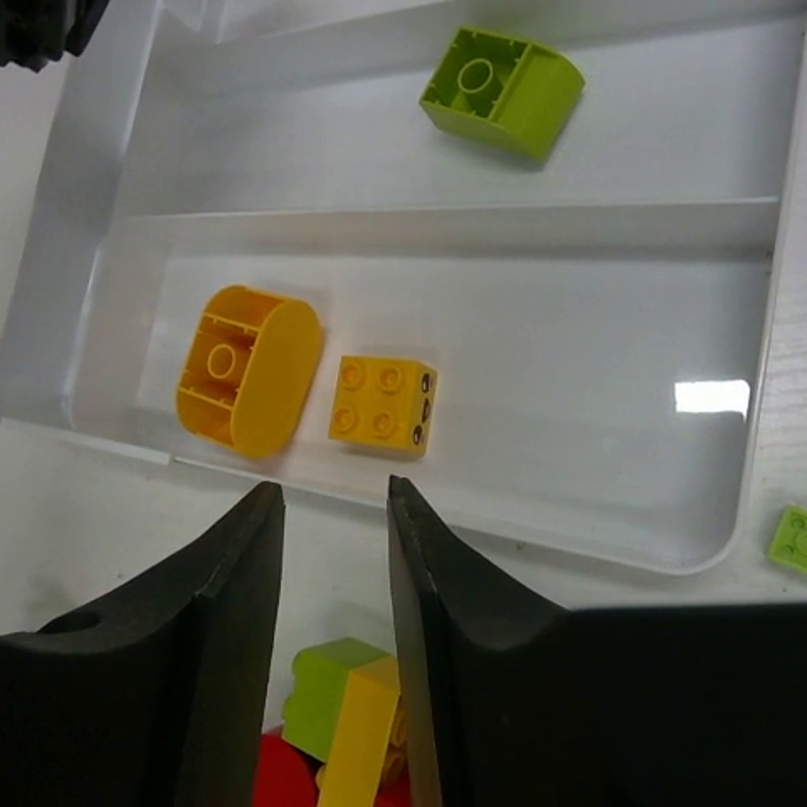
Which way could the yellow block at 372,696 slide in the image and risk hitting the green lego at 501,91, left or right?
a) left
b) right
b)
Which side of the yellow block at 372,696, right or left in the image, would need padding to protect it from a sideways knock against the green lego at 501,91?
a) right
b) left
a)
